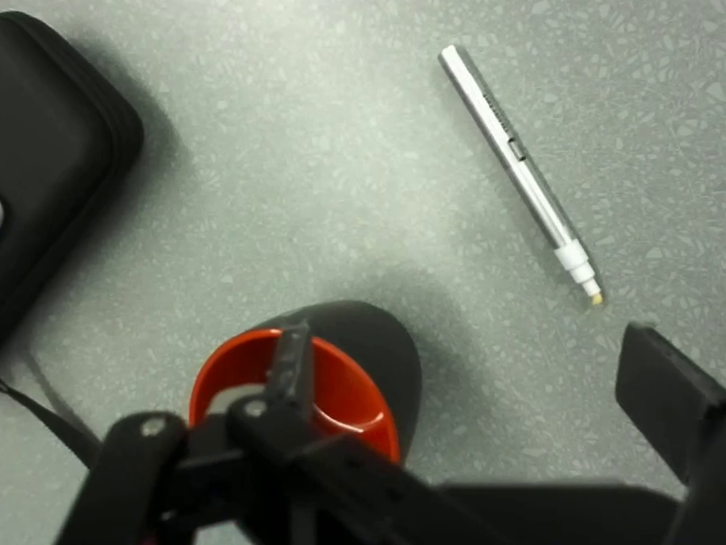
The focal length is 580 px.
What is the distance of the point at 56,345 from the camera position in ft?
1.21

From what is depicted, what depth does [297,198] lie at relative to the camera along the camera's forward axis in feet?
0.98

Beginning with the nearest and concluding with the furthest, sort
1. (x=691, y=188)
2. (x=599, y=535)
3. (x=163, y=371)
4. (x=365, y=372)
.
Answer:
(x=599, y=535), (x=365, y=372), (x=691, y=188), (x=163, y=371)

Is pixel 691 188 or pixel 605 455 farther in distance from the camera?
pixel 605 455

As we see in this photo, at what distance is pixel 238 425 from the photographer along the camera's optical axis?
111mm

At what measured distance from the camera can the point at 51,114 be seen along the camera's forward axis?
272 millimetres

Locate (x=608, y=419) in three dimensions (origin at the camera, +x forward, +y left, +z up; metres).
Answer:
(0.273, -0.114, -0.068)

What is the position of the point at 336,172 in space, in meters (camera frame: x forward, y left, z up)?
(0.290, 0.014, 0.050)

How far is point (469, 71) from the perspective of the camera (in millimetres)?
261

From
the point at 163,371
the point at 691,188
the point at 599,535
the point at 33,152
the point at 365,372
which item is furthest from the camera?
the point at 163,371

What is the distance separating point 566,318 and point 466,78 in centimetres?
11.8

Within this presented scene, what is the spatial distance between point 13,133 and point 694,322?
324mm

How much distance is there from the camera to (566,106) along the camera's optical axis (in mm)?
253

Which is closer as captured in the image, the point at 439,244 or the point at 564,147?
the point at 564,147

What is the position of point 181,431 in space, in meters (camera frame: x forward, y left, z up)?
(0.108, 0.034, -0.030)

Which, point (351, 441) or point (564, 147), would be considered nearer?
point (351, 441)

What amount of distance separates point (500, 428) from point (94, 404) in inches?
9.89

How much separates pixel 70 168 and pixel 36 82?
1.67 inches

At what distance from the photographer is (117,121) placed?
0.28 m

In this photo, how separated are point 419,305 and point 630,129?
122 mm

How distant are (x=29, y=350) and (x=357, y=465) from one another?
35.8 cm

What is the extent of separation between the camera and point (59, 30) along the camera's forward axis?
32.3cm

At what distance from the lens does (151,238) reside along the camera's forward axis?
1.086ft
